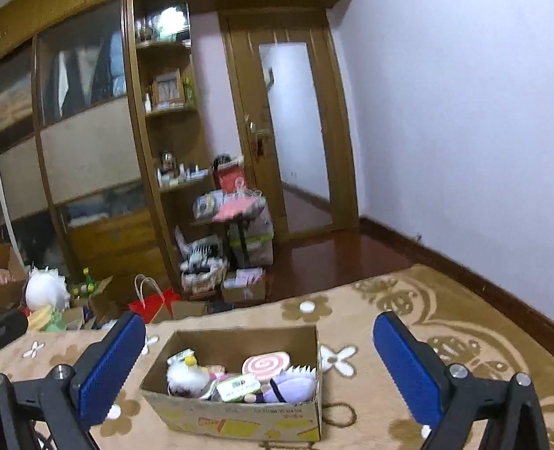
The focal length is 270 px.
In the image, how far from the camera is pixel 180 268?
60.50 inches

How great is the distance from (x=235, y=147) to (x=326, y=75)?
993 mm

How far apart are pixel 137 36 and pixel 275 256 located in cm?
184.9

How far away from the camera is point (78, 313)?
0.941m

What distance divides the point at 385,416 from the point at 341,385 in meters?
0.096

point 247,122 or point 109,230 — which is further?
point 247,122

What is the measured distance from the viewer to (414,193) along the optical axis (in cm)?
163.4

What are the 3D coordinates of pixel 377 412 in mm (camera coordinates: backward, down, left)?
(-309, 272, -152)

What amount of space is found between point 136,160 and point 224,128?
2.681 ft

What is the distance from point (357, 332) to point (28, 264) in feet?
7.074

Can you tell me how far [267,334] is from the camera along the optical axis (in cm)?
39.9

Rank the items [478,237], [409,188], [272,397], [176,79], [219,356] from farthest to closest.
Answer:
[409,188] > [176,79] > [478,237] > [219,356] > [272,397]

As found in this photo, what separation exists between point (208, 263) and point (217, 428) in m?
1.265

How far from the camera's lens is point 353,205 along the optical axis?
2369 millimetres

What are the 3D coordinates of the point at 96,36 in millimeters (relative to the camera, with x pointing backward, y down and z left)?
(-1112, -1211, 1106)

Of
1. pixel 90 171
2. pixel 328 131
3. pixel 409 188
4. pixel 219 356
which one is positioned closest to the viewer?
pixel 219 356

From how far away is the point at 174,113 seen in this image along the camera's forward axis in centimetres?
153.8

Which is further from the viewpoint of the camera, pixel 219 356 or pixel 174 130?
pixel 174 130

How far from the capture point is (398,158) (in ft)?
5.638

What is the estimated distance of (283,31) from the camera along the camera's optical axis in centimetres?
185.7

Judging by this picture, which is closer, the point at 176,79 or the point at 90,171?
the point at 90,171

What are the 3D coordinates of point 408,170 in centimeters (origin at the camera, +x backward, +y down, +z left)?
(-164.8, -37.0, -88.0)

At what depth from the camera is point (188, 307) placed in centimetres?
105.4
